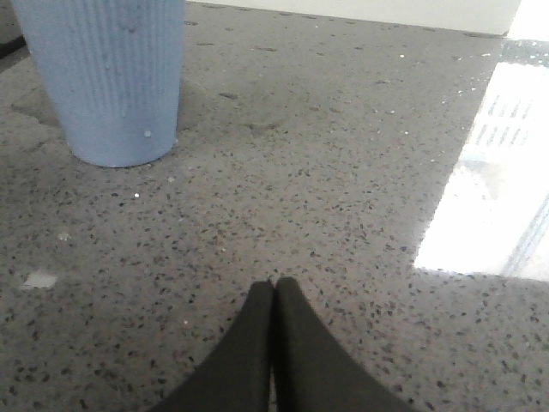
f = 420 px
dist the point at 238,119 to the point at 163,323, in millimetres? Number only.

163

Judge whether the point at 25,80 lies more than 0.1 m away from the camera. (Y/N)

Y.

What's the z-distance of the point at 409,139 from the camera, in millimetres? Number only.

284

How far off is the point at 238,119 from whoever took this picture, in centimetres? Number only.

28.1

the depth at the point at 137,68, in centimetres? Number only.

19.0

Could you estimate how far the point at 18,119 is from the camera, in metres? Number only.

0.250

